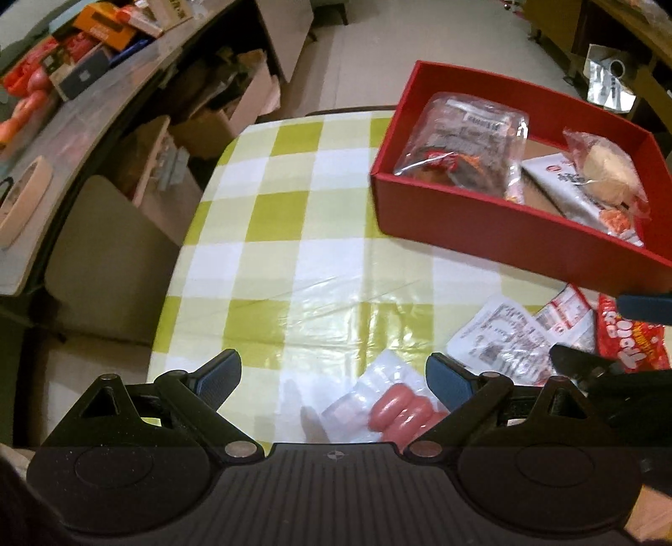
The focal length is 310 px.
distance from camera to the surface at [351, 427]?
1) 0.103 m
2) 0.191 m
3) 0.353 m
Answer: 2)
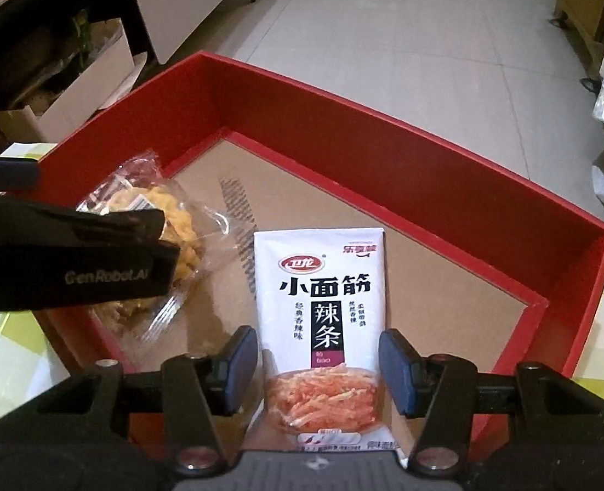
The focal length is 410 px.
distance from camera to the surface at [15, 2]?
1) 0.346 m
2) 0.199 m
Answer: 1)
